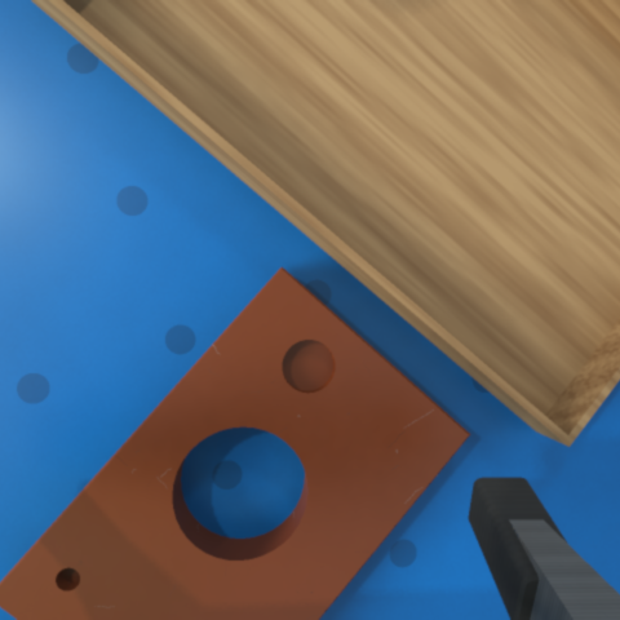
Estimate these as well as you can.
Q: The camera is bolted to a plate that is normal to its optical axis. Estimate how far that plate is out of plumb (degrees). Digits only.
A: 85
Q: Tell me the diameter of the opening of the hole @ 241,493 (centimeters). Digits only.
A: 3
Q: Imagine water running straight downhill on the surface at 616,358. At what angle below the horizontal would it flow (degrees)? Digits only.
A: 89
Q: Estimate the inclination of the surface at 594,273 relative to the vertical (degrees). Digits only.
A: 90
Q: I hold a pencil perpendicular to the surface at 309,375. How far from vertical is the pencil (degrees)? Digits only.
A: 0
